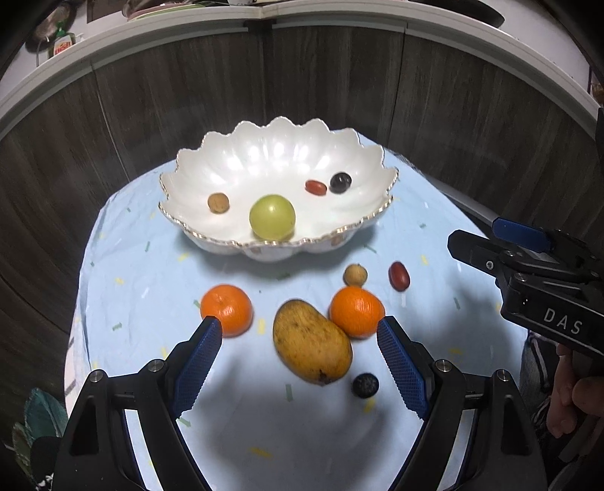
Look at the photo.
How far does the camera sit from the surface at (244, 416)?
around 0.146 m

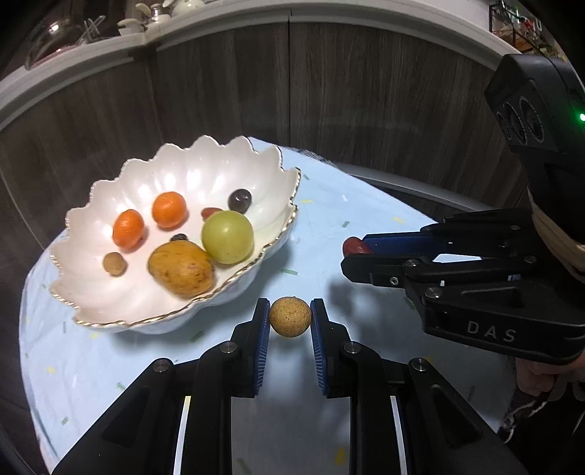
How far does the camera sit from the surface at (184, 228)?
around 0.244 m

